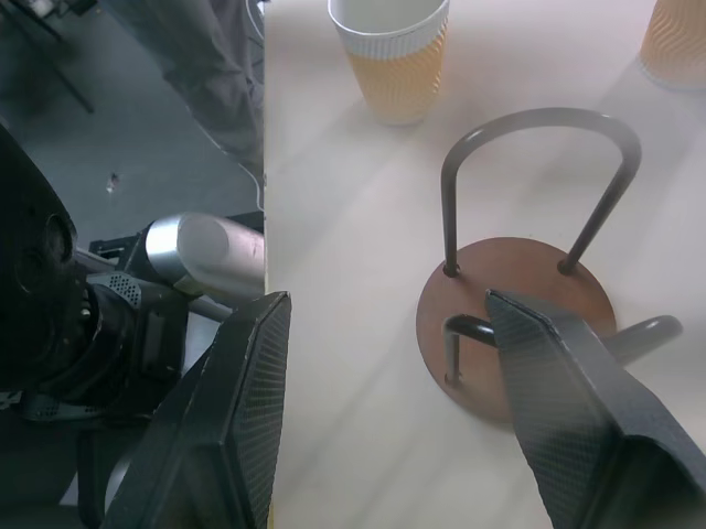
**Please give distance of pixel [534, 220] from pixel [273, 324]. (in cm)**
22.2 centimetres

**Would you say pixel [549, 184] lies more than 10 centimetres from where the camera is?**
Yes

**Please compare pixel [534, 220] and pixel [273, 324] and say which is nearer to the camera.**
Pixel [273, 324]

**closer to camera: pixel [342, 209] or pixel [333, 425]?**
Pixel [333, 425]

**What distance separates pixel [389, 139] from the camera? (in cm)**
31.4 centimetres

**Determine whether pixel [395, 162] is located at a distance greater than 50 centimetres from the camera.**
No

